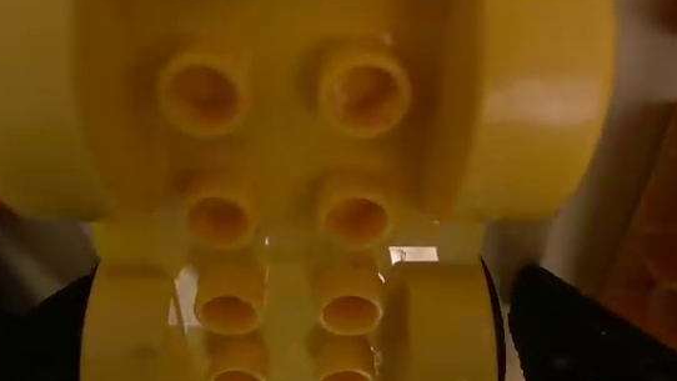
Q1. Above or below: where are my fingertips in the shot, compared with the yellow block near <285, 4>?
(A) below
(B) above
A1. A

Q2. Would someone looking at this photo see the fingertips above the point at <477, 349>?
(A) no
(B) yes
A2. B

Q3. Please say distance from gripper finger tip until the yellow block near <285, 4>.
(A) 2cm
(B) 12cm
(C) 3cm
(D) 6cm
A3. D

